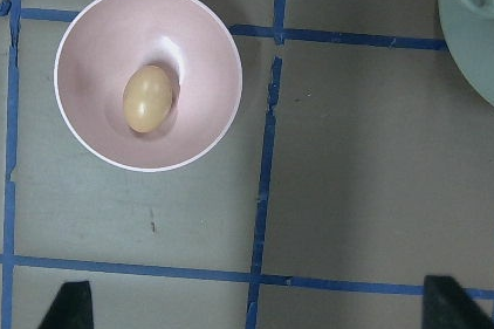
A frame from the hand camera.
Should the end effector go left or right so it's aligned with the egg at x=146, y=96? Left for the egg at x=146, y=96.
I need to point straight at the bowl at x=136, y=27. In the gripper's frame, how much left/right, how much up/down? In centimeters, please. The gripper should go 8.0cm to the left and 8.7cm up.
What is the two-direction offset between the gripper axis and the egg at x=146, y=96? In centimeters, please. The sideways and vertical offset from the gripper's axis to the egg at x=146, y=96 is 6.8cm to the left and 2.7cm up.
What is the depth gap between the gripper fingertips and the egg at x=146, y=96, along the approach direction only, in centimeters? 30.7cm or so.
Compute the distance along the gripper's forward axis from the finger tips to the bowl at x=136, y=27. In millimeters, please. 333mm or so.
